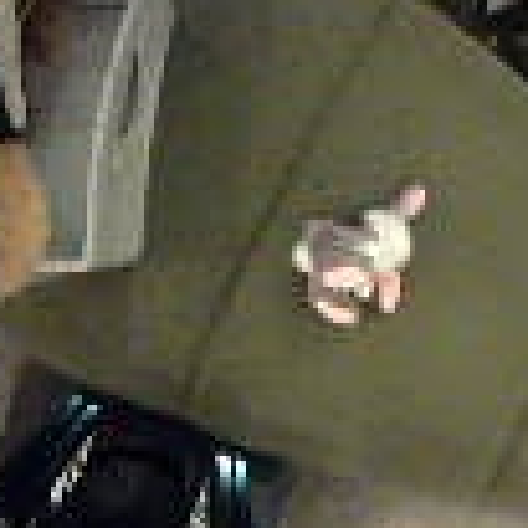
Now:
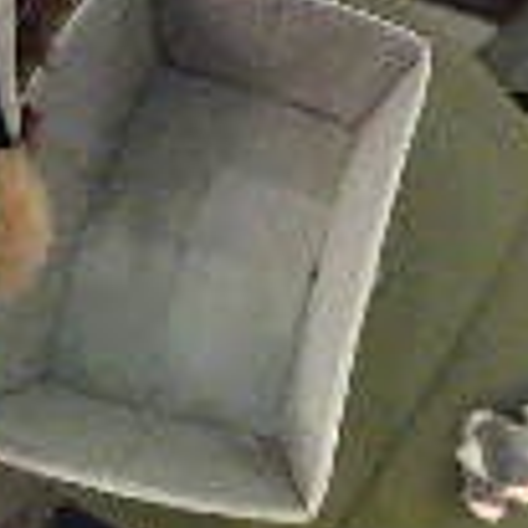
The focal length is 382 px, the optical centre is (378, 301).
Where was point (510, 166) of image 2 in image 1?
[342, 4]
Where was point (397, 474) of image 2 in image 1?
[251, 283]
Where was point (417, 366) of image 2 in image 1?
[255, 186]
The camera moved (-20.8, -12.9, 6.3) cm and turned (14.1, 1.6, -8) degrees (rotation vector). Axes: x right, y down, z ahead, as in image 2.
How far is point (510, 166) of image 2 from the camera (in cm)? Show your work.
Same point in image 1: (342, 4)
Lens distortion: too large to triangulate
Depth by eye ≈ 52.9 cm
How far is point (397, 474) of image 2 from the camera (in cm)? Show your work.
Same point in image 1: (251, 283)
Lens distortion: too large to triangulate
Depth by eye ≈ 42.2 cm
